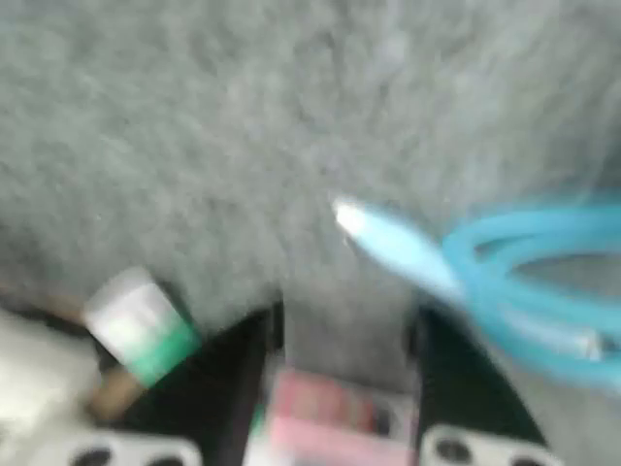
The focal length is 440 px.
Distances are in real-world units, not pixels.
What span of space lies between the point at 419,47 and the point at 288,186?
0.040 m

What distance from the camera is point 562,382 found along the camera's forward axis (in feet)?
0.394

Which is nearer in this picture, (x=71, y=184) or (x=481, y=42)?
(x=481, y=42)

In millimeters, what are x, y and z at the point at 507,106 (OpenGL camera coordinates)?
(36, 24, -85)

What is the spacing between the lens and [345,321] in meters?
0.120

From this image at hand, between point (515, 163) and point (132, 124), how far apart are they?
0.273 feet

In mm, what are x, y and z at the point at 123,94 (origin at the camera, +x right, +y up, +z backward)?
(-43, 30, -95)

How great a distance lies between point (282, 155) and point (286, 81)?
0.016 m

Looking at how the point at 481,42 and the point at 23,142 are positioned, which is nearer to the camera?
the point at 481,42

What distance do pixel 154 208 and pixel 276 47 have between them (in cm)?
5.1

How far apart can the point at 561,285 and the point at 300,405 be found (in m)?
0.076

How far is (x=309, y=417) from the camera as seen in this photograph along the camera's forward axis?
0.404ft

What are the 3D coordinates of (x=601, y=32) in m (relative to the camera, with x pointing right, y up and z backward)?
(0.049, 0.035, -0.076)

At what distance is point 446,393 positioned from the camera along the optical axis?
8.7 centimetres

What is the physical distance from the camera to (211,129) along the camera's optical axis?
96 mm

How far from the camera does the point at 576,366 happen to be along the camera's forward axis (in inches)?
4.14

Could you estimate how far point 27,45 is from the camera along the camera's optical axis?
0.092m

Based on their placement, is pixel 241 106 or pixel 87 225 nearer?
pixel 241 106

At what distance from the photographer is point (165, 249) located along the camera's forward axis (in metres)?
0.116

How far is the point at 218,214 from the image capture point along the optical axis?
0.108m

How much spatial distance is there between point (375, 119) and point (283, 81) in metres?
0.020
